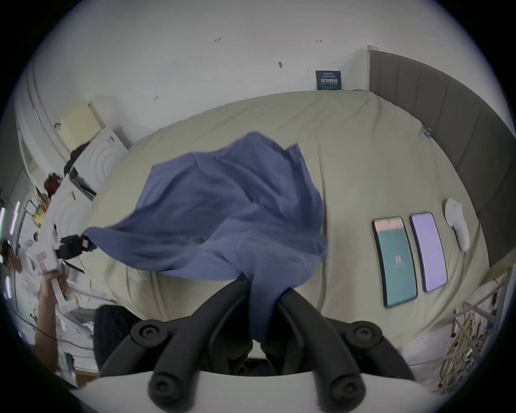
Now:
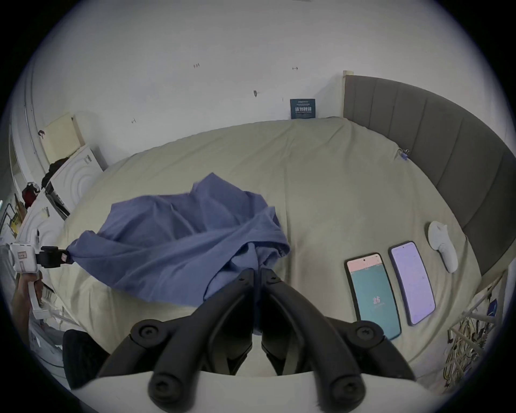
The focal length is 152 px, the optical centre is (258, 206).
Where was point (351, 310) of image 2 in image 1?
[377, 266]
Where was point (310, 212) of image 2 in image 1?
[342, 176]
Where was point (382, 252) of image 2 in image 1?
[404, 217]
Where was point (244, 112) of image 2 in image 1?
[269, 83]
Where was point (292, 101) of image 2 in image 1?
[317, 72]
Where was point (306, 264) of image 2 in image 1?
[340, 221]
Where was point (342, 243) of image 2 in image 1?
[370, 205]
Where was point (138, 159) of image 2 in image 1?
[164, 133]
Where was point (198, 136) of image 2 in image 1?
[225, 107]
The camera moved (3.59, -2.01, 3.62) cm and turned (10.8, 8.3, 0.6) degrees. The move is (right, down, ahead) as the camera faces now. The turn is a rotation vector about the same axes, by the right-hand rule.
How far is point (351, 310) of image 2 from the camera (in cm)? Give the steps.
Match in image 1: (377, 266)
Lens distortion: too large to triangulate
Depth ≈ 17.0 cm
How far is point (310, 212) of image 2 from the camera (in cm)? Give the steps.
Match in image 1: (342, 176)
Lens distortion: too large to triangulate
Depth ≈ 30.8 cm
